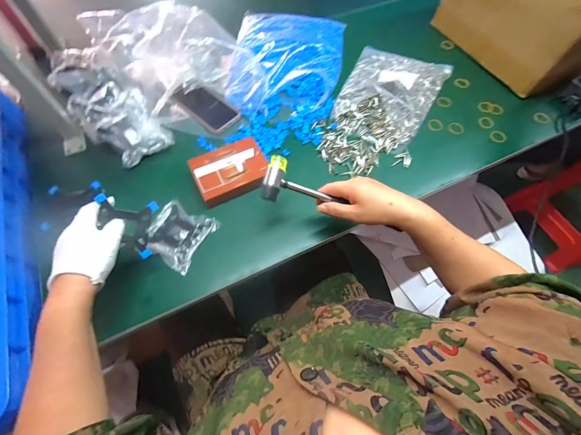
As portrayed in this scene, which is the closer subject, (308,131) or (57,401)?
(57,401)

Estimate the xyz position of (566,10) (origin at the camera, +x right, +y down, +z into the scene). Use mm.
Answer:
(552, -414, 560)

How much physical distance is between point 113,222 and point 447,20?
0.97 meters

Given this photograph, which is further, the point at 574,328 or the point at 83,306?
the point at 83,306

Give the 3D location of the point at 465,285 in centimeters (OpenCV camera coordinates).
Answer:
(25.4, 9.9, 40.6)

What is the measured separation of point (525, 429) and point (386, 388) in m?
0.08

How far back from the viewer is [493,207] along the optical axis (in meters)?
1.04

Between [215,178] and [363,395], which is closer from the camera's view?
[363,395]

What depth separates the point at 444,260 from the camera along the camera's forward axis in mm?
411

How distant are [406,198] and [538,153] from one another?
1.35 metres

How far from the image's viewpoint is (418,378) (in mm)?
208

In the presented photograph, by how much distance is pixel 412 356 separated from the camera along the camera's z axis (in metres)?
0.24

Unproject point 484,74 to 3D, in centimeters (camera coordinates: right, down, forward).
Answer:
(51.1, -37.7, 73.7)

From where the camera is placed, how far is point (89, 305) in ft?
1.16

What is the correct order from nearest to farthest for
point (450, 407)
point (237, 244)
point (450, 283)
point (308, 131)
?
point (450, 407), point (450, 283), point (237, 244), point (308, 131)

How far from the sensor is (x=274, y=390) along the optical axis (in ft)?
0.91

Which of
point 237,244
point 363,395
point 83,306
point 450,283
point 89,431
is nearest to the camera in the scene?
point 363,395

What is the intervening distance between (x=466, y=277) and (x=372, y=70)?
51.9 cm

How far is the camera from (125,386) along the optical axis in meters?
0.71

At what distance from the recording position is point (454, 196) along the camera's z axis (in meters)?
1.08

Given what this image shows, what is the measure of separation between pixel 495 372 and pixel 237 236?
0.40 metres

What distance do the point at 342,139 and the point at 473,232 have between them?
783 mm

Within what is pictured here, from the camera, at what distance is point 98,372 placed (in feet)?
1.16
